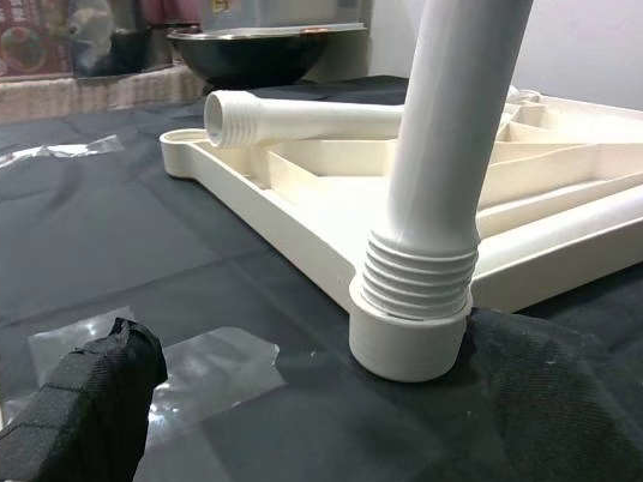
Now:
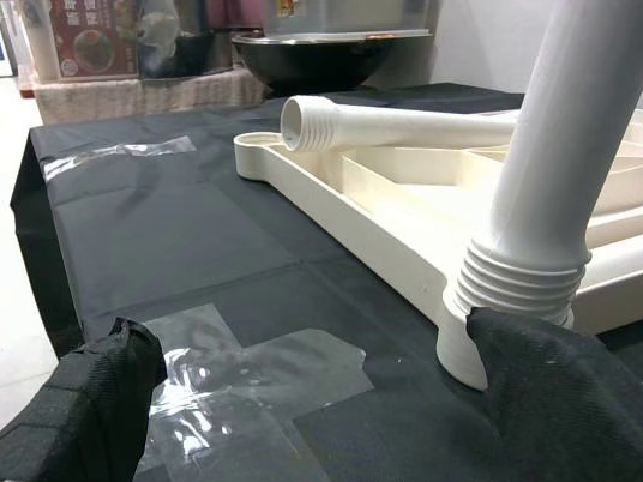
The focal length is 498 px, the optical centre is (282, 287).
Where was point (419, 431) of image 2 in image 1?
[326, 424]
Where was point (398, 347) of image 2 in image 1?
[313, 340]
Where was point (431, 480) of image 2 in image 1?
[333, 473]
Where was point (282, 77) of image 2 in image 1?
[220, 73]
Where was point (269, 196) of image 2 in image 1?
[197, 193]
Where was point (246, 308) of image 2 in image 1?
[162, 310]
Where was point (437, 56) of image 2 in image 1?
[373, 49]
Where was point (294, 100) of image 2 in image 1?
[215, 95]
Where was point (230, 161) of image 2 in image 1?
[160, 159]
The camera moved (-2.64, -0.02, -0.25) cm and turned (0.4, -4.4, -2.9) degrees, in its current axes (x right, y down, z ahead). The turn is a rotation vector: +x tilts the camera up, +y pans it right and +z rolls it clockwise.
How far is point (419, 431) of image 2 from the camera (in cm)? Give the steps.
Match in image 1: (326, 424)
Lens distortion: small
Without the rotation = (326, 424) rotated by (-0.4, 4.4, 2.9) degrees = (358, 432)
Parallax in x = 358 - 419 = -61 px
Pixels from centre = 358 - 282 = 76 px
Depth = (focal length * move right - pixels from centre * move ahead) / parallax = (498 * (-2.64) - 76 * (-0.25)) / (-61) = (-1314.72 - (-19)) / (-61) = -1295.72 / (-61) = 21.2 cm
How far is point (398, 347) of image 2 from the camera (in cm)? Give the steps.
Match in image 1: (313, 340)
Lens distortion: small
Without the rotation = (313, 340) rotated by (-0.4, 4.4, 2.9) degrees = (349, 346)
Parallax in x = 349 - 398 = -49 px
Pixels from centre = 349 - 282 = 67 px
Depth = (focal length * move right - pixels from centre * move ahead) / parallax = (498 * (-2.64) - 67 * (-0.25)) / (-49) = (-1314.72 - (-16.75)) / (-49) = -1297.97 / (-49) = 26.5 cm
